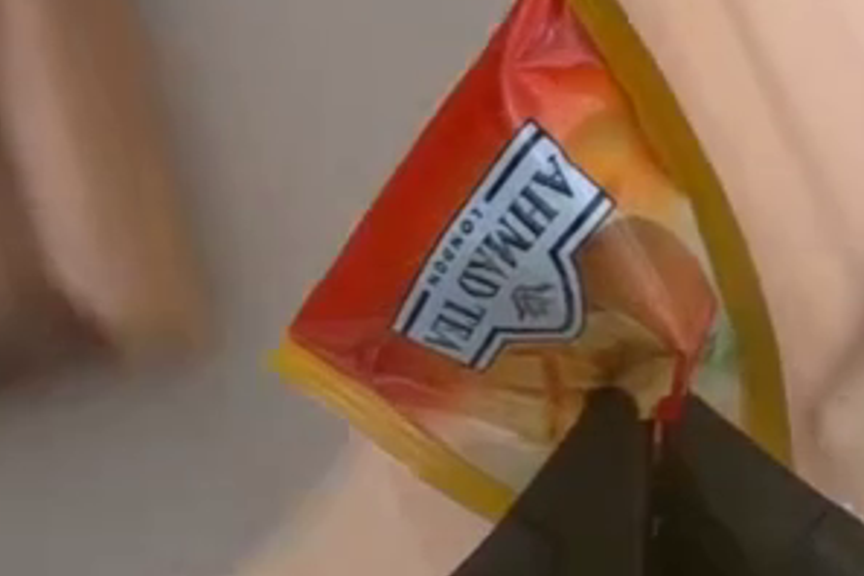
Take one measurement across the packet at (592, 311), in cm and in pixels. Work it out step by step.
True size ~ 4.9 cm
Edges: (459, 499), (702, 158)
Size in the image = sqrt((702 - 459)**2 + (499 - 158)**2) = 419 px
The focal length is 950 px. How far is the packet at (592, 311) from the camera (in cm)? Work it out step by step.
Depth = focal length * true size / size in the image = 950 * 4.9 / 419 = 11.1 cm
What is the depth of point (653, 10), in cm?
21.9
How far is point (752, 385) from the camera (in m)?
0.109
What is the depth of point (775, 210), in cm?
21.6
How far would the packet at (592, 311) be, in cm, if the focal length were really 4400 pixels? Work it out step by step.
Depth = focal length * true size / size in the image = 4400 * 4.9 / 419 = 51.5 cm
